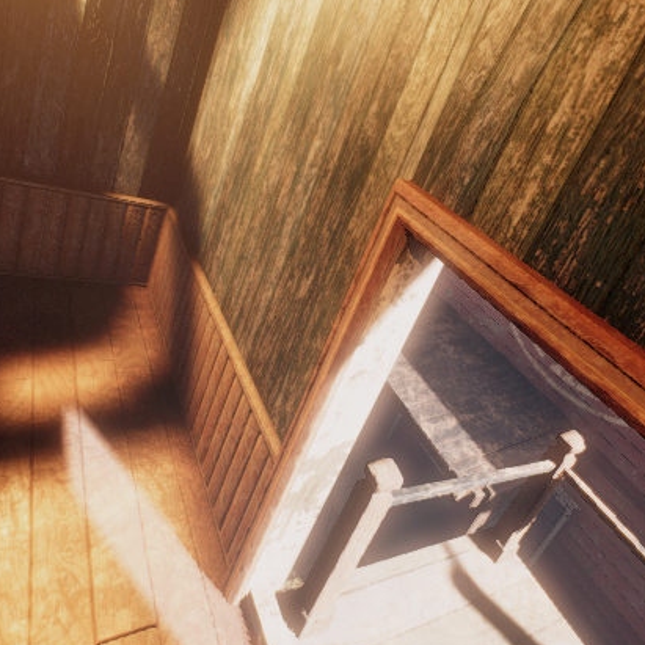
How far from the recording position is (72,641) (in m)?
2.50

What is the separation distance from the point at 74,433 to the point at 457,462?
177 inches

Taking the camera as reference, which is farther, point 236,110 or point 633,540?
point 236,110

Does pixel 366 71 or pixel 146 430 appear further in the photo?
pixel 146 430

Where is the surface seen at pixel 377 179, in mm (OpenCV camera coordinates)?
(236, -601, 2037)

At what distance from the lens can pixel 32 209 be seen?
4269mm

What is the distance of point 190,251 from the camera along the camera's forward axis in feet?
13.3

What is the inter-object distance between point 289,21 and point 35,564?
3.13 m

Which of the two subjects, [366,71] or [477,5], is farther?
[366,71]

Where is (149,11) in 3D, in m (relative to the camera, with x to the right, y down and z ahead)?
(-1.26, -2.32, 3.74)

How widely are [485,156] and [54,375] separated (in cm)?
332

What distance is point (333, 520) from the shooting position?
9.11 metres

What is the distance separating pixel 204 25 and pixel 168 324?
2.38 metres

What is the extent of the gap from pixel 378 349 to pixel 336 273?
399mm

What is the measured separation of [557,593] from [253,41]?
814 cm

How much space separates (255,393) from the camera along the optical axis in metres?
2.89

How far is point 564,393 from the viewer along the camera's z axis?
7330 mm

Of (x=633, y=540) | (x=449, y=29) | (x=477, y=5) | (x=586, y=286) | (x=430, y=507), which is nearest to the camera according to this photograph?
(x=586, y=286)

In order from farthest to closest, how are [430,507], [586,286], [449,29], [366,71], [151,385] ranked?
1. [430,507]
2. [151,385]
3. [366,71]
4. [449,29]
5. [586,286]

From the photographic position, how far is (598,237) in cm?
120

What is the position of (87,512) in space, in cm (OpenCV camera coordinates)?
(-123, 99, 301)

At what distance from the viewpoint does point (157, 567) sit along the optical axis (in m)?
2.87

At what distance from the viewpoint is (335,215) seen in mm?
2307
